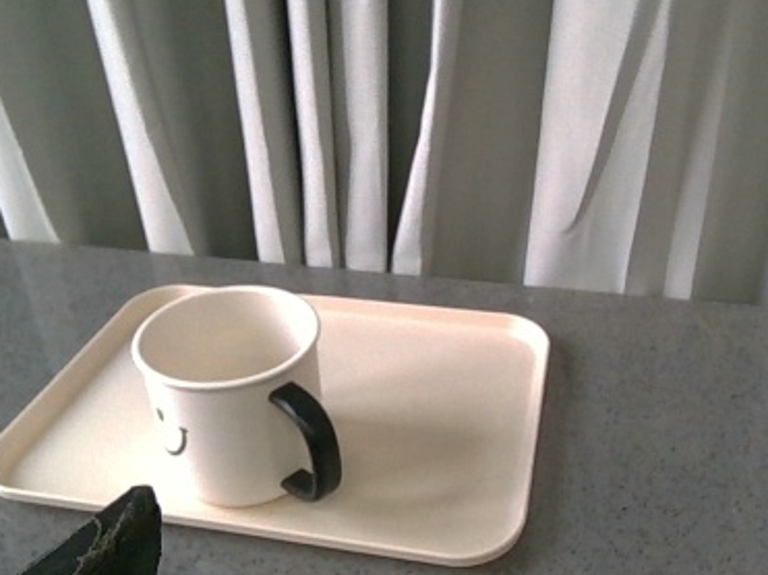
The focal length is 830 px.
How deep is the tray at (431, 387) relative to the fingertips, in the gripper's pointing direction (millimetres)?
The tray at (431, 387): 363 millimetres.

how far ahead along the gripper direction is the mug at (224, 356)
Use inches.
12.7 inches from the fingertips.

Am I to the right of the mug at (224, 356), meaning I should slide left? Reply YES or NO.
YES

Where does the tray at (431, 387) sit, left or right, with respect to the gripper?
Left, as far as I can tell.

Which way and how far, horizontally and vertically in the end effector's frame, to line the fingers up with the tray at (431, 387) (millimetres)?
Move the gripper 12 millimetres left and 227 millimetres down.

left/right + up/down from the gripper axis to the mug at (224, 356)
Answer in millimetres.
Aligning the claw with the mug at (224, 356) in the gripper's frame takes 129 millimetres left and 179 millimetres down.

